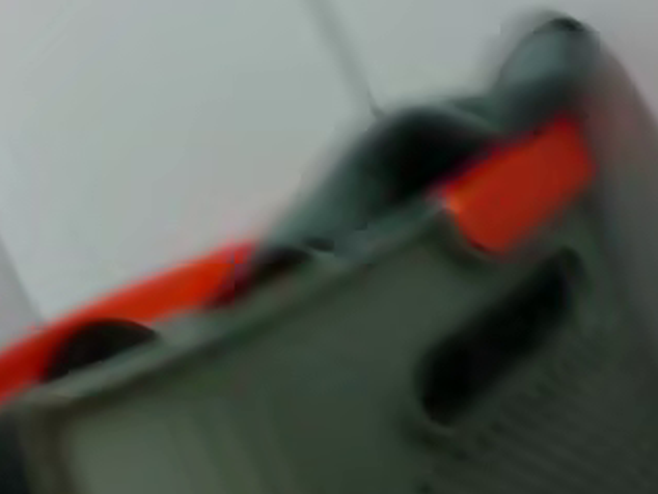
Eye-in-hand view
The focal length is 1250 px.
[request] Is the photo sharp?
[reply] No, it's quite blurry.
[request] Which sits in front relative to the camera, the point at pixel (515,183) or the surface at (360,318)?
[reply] the surface at (360,318)
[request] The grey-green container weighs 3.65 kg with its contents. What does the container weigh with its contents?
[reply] It weighs 3.65 kg with its contents.
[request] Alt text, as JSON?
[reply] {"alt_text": "Blurry, tilted view of a grey-green container with grey and bright orange-red things at its rim"}
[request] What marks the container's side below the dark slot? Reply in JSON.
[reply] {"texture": "fine parallel ridges or lines"}
